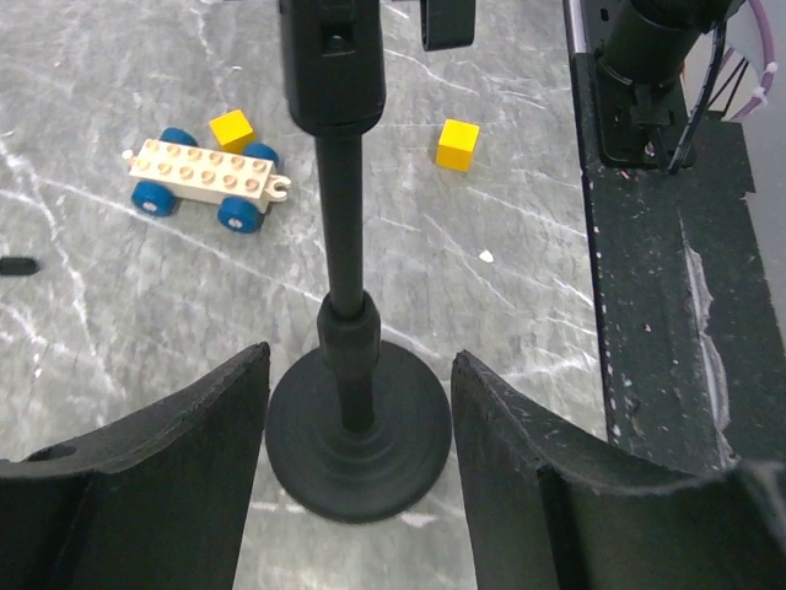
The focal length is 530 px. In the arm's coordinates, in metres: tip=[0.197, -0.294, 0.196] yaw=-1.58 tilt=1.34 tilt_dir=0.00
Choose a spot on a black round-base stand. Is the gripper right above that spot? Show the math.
Black round-base stand: pixel (355, 476)
Where the gripper would land: (378, 458)
Offset right in the image ≈ -0.013 m
Offset up in the image ≈ -0.009 m
Image right, in the arm's axes = (cos(yaw), sin(yaw)) = (cos(-1.58), sin(-1.58)) = (-0.009, -1.000)
Image up, in the arm's axes = (-sin(yaw), cos(yaw)) = (1.000, -0.009)
Move = offset right × image right + offset up × image up = -0.013 × (-0.009, -1.000) + (-0.009) × (1.000, -0.009) = (-0.009, 0.013) m
Goal = tip + move = (0.197, -0.294) + (-0.009, 0.013) = (0.188, -0.281) m
Length of the move = √((-0.009)² + 0.013²) = 0.016 m
Lined up (within 0.02 m)? 0.016 < 0.02, so yes
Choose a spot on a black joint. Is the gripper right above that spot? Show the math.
Black joint: pixel (349, 337)
Where the gripper would land: (378, 458)
Offset right in the image ≈ -0.007 m
Offset up in the image ≈ 0.022 m
Image right, in the arm's axes = (cos(yaw), sin(yaw)) = (cos(-1.58), sin(-1.58)) = (-0.009, -1.000)
Image up, in the arm's axes = (-sin(yaw), cos(yaw)) = (1.000, -0.009)
Move = offset right × image right + offset up × image up = -0.007 × (-0.009, -1.000) + 0.022 × (1.000, -0.009) = (0.022, 0.007) m
Goal = tip + move = (0.197, -0.294) + (0.022, 0.007) = (0.219, -0.287) m
Length of the move = √(0.022² + 0.007²) = 0.023 m
Lined up (within 0.02 m)? 0.023 ≥ 0.02, so no
